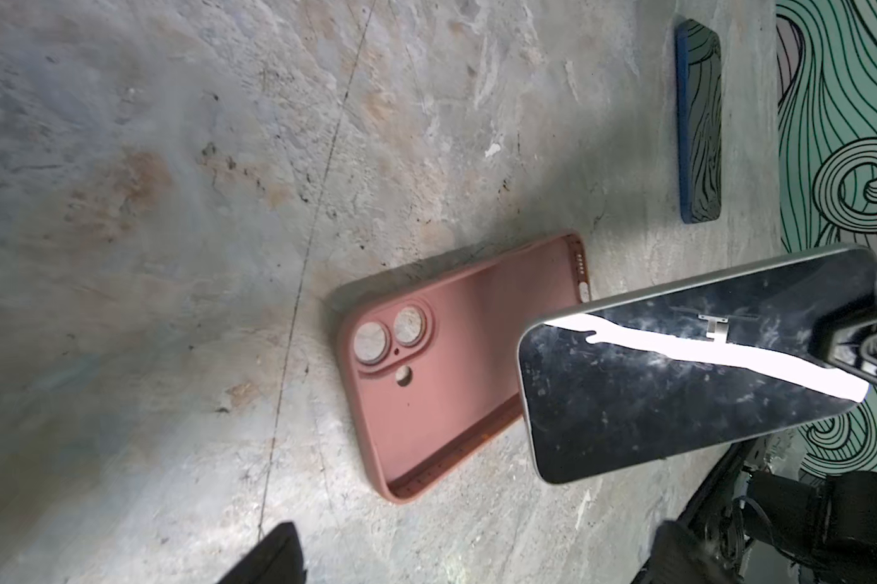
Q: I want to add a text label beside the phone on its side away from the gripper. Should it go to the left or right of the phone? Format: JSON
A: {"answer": "right"}
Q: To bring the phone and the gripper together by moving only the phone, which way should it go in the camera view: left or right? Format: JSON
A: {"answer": "left"}
